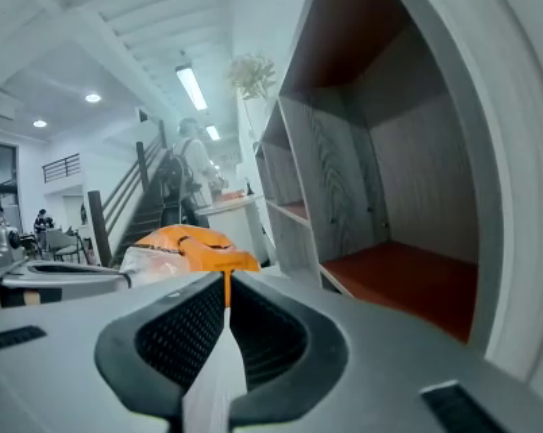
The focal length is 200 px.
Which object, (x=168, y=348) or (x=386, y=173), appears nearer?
(x=168, y=348)

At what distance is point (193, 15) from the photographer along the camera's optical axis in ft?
4.198

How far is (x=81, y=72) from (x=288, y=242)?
2838mm

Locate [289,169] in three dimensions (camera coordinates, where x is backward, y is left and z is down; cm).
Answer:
(-60.7, -5.7, -14.0)

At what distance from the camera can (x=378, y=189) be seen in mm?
324

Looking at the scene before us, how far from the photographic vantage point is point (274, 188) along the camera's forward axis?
0.609 m

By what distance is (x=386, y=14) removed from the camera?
0.129 metres

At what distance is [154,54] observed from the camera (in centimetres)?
164.1

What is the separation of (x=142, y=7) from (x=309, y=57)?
2099mm

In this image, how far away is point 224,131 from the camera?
3.487m

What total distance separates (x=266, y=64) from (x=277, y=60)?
0.053 meters

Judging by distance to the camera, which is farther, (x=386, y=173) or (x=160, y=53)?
(x=160, y=53)

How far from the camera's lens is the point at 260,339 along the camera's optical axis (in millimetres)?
92

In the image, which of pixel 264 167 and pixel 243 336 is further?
pixel 264 167

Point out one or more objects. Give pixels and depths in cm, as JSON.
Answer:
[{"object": "pack", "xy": [184, 247], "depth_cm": 17.9}]

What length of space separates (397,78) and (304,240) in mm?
757

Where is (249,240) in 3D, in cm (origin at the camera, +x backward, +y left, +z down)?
(-161.2, 17.0, 19.2)

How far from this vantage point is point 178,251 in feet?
0.589
